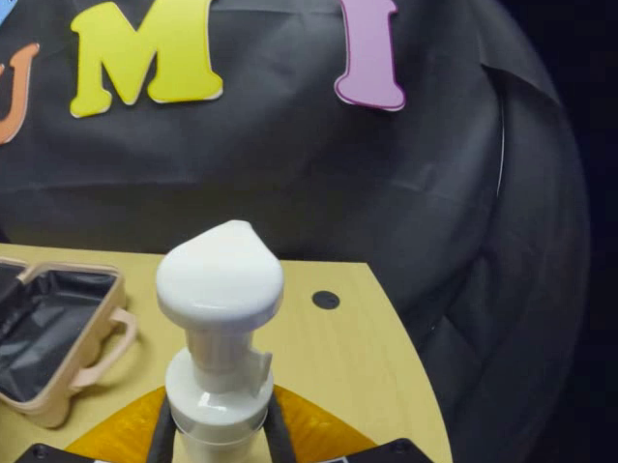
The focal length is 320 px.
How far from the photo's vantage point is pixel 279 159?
66.5 cm

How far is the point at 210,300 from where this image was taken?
0.071m

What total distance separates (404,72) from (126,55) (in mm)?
609

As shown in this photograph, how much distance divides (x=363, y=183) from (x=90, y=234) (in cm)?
68.7

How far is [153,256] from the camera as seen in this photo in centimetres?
68.8

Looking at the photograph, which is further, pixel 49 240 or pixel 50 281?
pixel 49 240

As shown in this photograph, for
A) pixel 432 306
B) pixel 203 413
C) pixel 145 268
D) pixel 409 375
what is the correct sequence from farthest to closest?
pixel 432 306 → pixel 145 268 → pixel 409 375 → pixel 203 413

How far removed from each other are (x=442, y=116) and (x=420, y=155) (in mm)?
135

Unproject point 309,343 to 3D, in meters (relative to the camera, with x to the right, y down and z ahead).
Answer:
(0.008, 0.206, 0.497)

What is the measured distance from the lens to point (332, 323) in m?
0.556

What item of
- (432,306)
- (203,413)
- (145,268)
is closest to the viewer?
(203,413)

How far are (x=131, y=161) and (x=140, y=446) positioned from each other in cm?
68.7

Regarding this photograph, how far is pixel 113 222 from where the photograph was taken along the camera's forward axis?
26.16 inches

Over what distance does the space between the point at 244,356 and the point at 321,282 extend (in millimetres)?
602

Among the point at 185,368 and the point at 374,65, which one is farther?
the point at 374,65

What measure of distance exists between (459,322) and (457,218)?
15.68 inches

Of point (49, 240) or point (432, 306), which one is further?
point (432, 306)

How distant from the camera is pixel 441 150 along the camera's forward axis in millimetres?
728

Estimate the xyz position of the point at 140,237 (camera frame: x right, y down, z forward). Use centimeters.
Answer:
(-40.2, 0.7, 69.2)

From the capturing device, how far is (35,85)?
1.629 feet

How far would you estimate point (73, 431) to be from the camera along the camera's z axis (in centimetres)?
23.8

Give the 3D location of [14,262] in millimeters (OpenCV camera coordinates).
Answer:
(-667, 56, 498)

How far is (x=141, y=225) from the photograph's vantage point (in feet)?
2.229
